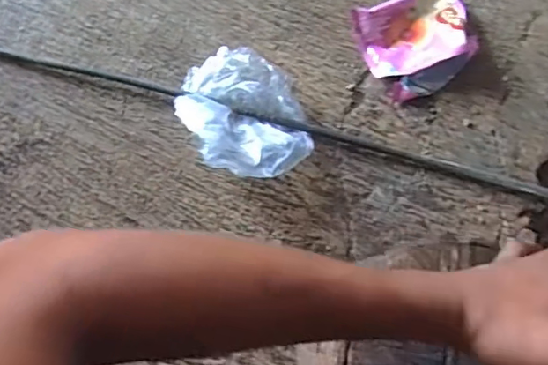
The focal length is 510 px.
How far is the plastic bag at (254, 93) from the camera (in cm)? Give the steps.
Edges: (208, 57), (279, 175)
True size ~ 17.6 cm
Apparent size = sqrt((279 - 208)**2 + (175 - 57)**2) = 138 px
Depth = focal length * true size / apparent size = 510 * 17.6 / 138 = 65.0 cm
